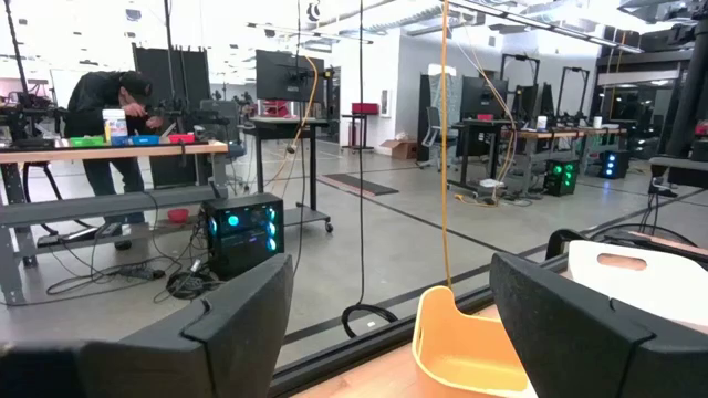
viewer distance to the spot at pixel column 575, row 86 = 4.863 m.
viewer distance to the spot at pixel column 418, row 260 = 2.352 m.
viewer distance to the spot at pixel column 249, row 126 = 2.558 m.
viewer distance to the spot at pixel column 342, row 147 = 5.401 m.
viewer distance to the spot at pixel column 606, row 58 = 4.719 m.
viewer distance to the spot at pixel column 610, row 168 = 4.557 m.
